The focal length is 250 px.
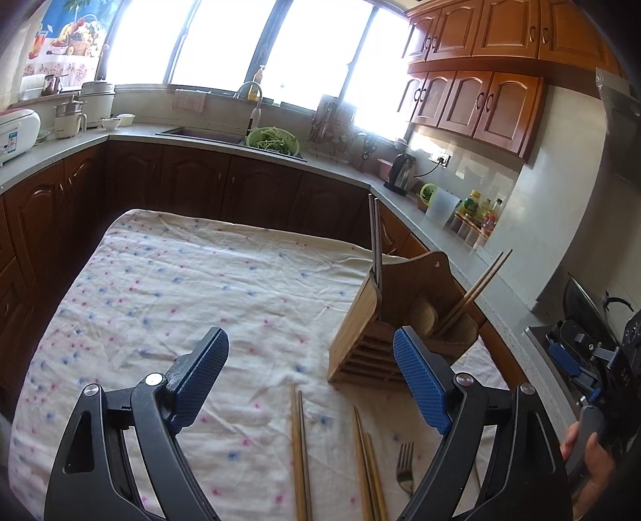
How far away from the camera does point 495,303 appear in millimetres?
527

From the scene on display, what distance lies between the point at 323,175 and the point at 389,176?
397 millimetres

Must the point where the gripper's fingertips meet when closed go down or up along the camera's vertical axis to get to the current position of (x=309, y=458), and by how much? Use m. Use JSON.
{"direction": "down", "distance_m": 0.165}

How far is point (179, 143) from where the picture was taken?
95.3 centimetres

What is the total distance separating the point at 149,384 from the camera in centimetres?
6.4

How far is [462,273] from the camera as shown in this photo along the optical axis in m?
0.62

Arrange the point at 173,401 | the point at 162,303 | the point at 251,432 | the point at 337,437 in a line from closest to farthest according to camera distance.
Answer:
the point at 173,401 < the point at 251,432 < the point at 337,437 < the point at 162,303

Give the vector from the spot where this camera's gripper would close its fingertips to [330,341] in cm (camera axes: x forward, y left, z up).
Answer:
(21.8, -3.3, -7.9)

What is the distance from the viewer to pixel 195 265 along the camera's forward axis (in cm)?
38.3

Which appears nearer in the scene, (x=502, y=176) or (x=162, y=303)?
(x=162, y=303)

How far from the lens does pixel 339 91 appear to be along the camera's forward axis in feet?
5.04

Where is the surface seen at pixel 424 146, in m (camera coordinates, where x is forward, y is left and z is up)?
(1.622, -0.909, 0.909)

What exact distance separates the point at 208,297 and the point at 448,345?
1.066 ft

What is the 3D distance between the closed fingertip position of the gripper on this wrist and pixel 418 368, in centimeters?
6.4

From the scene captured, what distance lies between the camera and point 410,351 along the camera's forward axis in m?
0.09

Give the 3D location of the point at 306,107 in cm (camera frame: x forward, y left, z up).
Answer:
(156.0, 1.4, 114.4)

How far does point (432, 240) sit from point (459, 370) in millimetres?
511

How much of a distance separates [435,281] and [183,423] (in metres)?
0.29

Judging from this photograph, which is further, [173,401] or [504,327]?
[504,327]

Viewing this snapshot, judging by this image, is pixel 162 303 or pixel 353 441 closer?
pixel 353 441

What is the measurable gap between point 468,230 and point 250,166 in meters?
1.07

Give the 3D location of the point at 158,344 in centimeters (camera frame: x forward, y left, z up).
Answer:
(24.4, 17.8, -9.7)

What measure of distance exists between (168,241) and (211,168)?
2.627ft

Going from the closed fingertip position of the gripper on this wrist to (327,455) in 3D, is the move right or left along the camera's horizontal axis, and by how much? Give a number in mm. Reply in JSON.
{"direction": "right", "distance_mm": 21}

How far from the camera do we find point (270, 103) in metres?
1.40

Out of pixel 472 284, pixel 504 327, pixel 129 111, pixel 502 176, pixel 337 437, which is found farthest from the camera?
pixel 129 111

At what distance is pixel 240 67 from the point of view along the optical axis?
1330 mm
